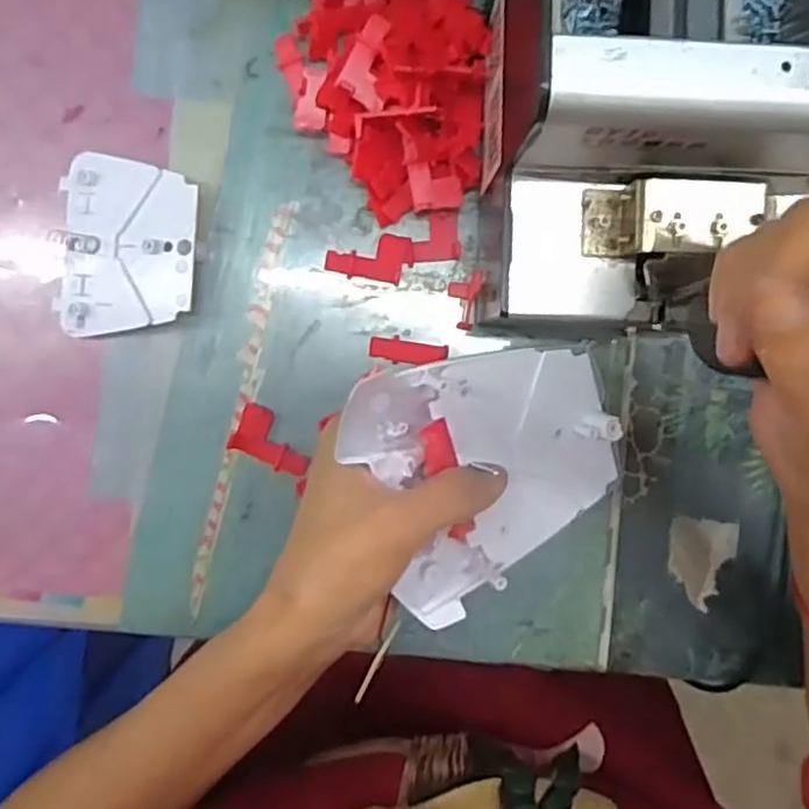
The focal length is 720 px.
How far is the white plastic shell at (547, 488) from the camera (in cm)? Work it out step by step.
Opposite edges: (337, 461), (590, 355)
True span ~ 10.9 cm
Span in pixels = sqrt((590 - 337)**2 + (461 - 355)**2) = 274 px
Depth = focal length * true span / span in pixels = 720 * 10.9 / 274 = 28.6 cm
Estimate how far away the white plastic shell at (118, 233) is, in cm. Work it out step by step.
Opposite edges: (99, 153), (99, 336)
True span ~ 8.4 cm
Span in pixels = 336 - 153 = 183 px
Depth = focal length * true span / span in pixels = 720 * 8.4 / 183 = 33.0 cm
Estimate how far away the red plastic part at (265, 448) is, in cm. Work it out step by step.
Opposite edges: (236, 424), (309, 460)
True span ~ 3.8 cm
Span in pixels = sqrt((309 - 236)**2 + (460 - 424)**2) = 81 px
Depth = focal length * true span / span in pixels = 720 * 3.8 / 81 = 33.8 cm
